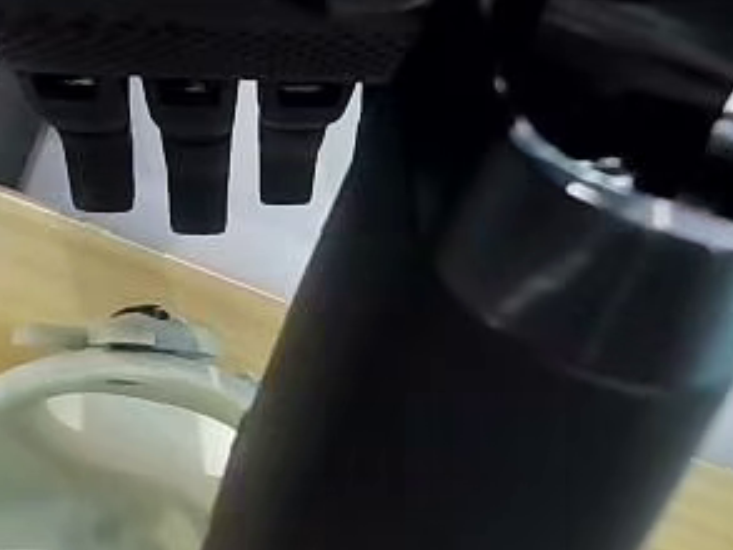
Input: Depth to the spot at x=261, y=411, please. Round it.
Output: It's roughly 8 centimeters from the lens.
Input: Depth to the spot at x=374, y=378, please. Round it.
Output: It's roughly 6 centimeters from the lens.
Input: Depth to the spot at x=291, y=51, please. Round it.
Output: It's roughly 7 centimeters from the lens.
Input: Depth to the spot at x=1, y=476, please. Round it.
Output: It's roughly 19 centimeters from the lens.
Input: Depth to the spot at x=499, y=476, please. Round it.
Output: It's roughly 6 centimeters from the lens.
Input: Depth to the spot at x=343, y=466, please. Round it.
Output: It's roughly 7 centimeters from the lens.
